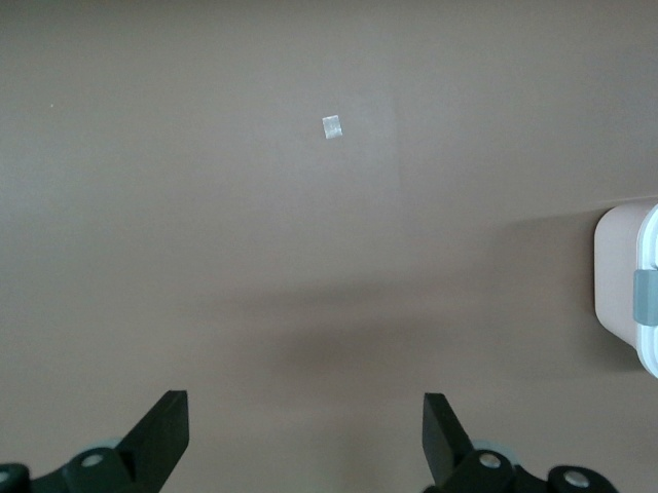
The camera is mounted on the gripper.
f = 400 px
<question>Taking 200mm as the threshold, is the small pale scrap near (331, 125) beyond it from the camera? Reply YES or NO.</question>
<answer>YES</answer>
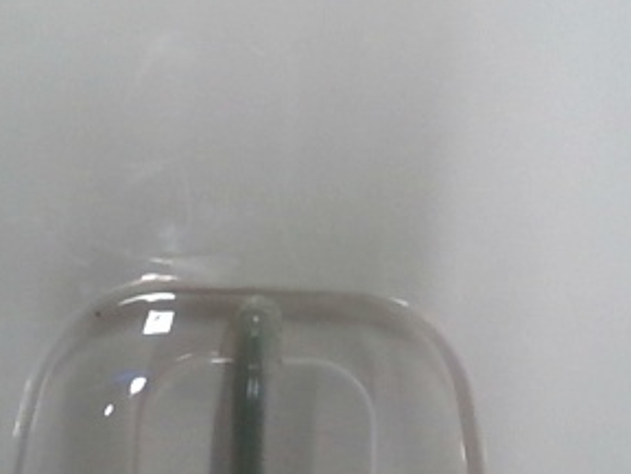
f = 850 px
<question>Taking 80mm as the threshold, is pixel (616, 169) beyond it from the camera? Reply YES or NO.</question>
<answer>YES</answer>
